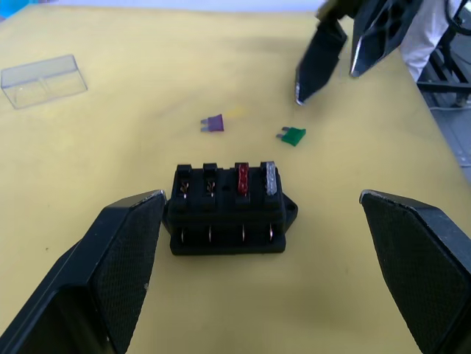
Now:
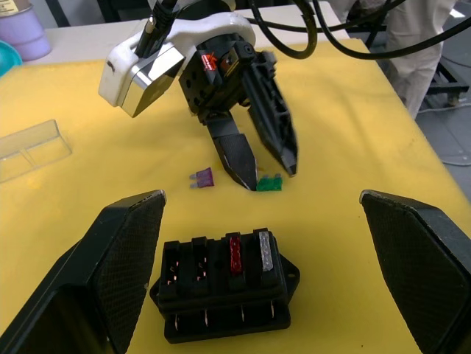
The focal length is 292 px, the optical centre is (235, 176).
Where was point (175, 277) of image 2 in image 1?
[185, 195]
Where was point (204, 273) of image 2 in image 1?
[212, 195]
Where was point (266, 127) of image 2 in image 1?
moved
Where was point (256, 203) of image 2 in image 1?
[263, 149]
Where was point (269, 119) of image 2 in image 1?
moved
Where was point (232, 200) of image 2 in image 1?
[241, 144]
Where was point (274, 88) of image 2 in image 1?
moved
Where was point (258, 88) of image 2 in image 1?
moved
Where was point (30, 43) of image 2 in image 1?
out of view
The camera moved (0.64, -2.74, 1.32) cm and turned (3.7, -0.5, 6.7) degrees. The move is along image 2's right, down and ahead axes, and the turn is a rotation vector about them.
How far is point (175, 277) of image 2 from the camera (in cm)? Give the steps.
In image 1: (185, 195)
Lens distortion: small
Without the rotation = (185, 195) rotated by (-3.7, 0.5, -6.7) degrees = (191, 220)
Disparity in y = 220 - 277 = -57 px
Pixels from centre = 220 - 176 = 44 px
Depth = (focal length * move down - pixels from centre * move ahead) / disparity = (292 * (-2.74) - 44 * 1.32) / (-57) = (-800.08 - 58.08) / (-57) = -858.16 / (-57) = 15.1 cm
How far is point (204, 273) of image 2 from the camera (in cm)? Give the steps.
In image 1: (212, 195)
Lens distortion: small
Without the rotation = (212, 195) rotated by (-3.7, 0.5, -6.7) degrees = (218, 216)
Disparity in y = 216 - 273 = -57 px
Pixels from centre = 216 - 176 = 40 px
Depth = (focal length * move down - pixels from centre * move ahead) / disparity = (292 * (-2.74) - 40 * 1.32) / (-57) = (-800.08 - 52.8) / (-57) = -852.88 / (-57) = 15.0 cm
